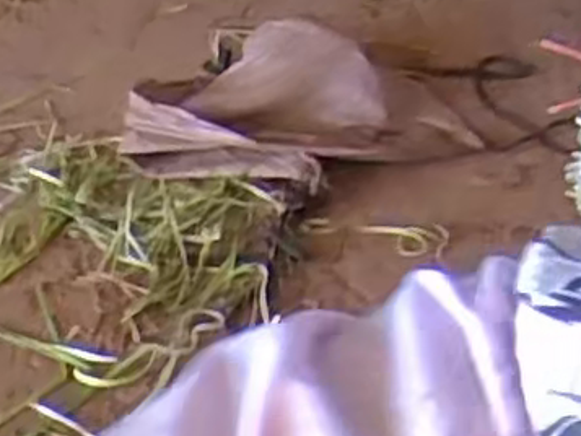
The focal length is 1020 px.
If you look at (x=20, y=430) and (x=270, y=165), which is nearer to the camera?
(x=20, y=430)

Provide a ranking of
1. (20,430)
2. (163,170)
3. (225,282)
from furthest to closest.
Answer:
(163,170) > (225,282) > (20,430)

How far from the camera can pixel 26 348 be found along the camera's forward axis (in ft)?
3.668

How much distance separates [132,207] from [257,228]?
0.553 ft

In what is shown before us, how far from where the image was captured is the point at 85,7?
171.6 centimetres

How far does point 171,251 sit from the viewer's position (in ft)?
4.026

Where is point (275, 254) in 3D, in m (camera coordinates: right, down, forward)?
(-0.018, 0.044, 1.211)

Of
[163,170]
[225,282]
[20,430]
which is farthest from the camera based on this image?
[163,170]

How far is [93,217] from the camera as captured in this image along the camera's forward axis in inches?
50.19

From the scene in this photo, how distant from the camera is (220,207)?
128.4 centimetres

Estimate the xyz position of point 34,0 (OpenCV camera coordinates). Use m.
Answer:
(-0.438, -0.372, 1.735)

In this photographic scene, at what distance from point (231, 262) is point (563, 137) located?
1.555ft

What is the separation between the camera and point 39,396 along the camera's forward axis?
106.2cm

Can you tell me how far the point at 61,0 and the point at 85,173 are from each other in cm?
51.5

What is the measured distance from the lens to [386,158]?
1.323 metres

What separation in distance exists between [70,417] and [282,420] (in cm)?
73.9

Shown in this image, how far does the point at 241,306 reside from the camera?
3.784ft

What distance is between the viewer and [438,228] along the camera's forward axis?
1.223 m

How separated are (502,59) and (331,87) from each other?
29.1cm

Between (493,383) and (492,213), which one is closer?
(493,383)

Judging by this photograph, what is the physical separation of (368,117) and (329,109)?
53 mm

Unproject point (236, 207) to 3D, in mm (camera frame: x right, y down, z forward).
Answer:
(-68, -13, 1282)
